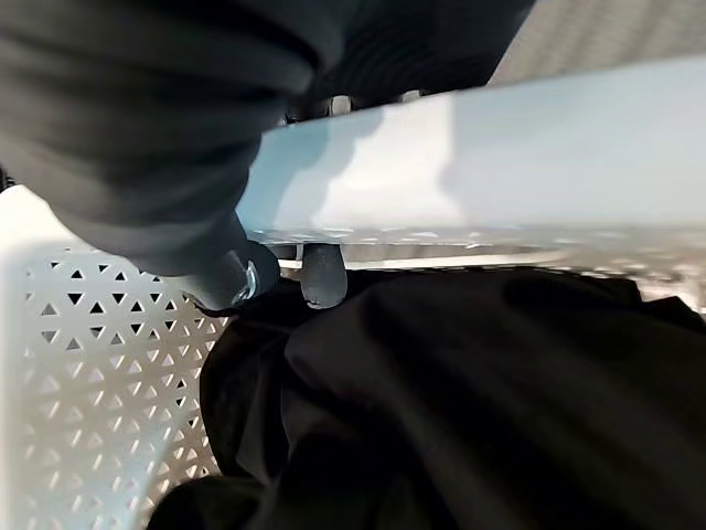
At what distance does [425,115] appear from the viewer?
67mm

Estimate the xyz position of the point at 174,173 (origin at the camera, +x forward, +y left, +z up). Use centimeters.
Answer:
(5.3, 2.5, 1.6)

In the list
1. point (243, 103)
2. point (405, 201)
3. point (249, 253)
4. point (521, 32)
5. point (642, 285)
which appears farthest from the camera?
point (521, 32)

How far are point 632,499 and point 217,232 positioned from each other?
0.13 metres

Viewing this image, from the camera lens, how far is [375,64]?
7.6 centimetres

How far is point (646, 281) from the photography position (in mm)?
128

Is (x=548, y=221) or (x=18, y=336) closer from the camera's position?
(x=548, y=221)

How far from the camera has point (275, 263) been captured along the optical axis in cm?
11.2

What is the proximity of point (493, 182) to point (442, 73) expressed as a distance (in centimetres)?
3.5

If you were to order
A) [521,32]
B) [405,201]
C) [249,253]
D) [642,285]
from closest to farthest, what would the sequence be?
1. [405,201]
2. [249,253]
3. [642,285]
4. [521,32]

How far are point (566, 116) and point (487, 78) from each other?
4.0 cm

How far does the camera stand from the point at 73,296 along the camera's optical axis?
0.505ft

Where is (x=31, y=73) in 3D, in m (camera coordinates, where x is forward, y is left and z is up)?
(0.037, 0.033, 0.022)

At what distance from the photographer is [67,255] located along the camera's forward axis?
14.4 cm

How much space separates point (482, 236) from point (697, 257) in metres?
0.05

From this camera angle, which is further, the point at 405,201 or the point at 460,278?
the point at 460,278

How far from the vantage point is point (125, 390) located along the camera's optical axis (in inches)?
7.15

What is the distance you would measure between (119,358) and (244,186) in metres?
0.15

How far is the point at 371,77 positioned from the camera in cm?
8.0

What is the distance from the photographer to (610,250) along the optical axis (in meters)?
0.08

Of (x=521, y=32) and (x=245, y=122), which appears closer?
(x=245, y=122)

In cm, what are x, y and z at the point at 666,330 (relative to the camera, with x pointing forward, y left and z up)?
(11.9, -11.3, -1.7)
